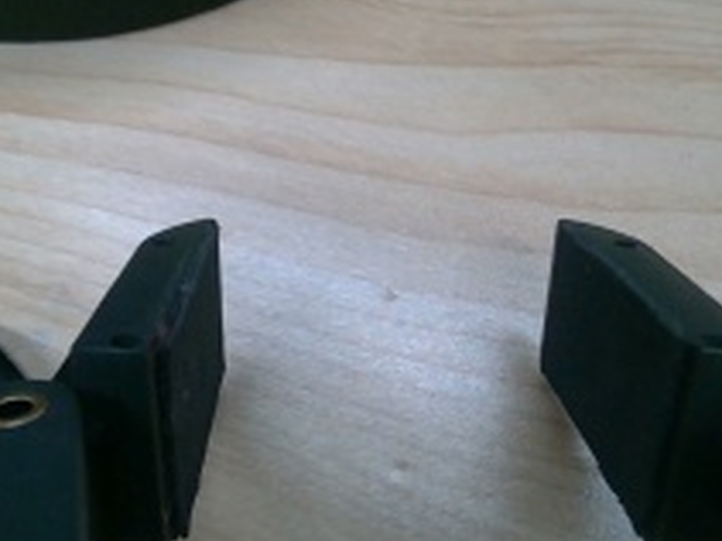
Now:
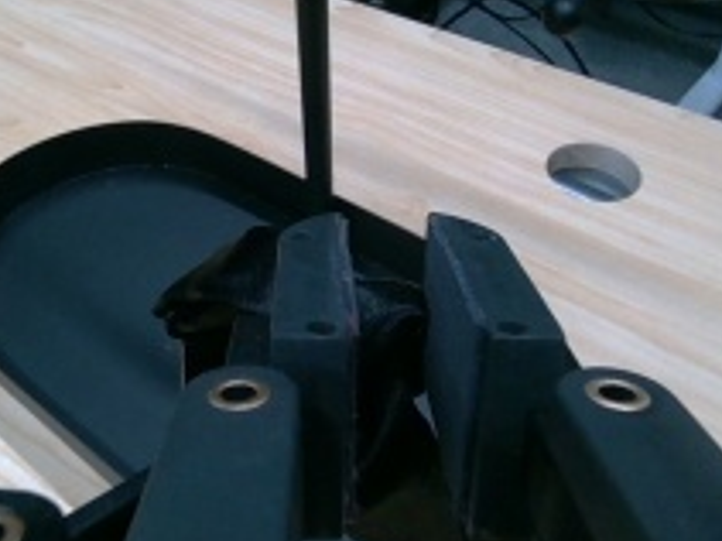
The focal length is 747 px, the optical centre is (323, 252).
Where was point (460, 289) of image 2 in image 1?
on the gripper
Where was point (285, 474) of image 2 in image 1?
on the gripper
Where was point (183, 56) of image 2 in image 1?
out of view
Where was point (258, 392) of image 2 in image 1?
on the gripper
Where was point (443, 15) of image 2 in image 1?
out of view
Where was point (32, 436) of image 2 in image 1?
out of view
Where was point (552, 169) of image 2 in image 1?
out of view
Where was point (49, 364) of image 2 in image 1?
out of view
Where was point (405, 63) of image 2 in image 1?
out of view
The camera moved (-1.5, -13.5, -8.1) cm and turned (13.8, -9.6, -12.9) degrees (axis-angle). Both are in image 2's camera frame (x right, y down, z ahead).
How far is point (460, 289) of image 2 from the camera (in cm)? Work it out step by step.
Match in image 1: it moves with the camera, so can't triangulate
Depth by eye ≈ 8.5 cm
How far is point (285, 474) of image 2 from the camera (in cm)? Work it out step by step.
Match in image 1: it moves with the camera, so can't triangulate
Depth by eye ≈ 6.1 cm
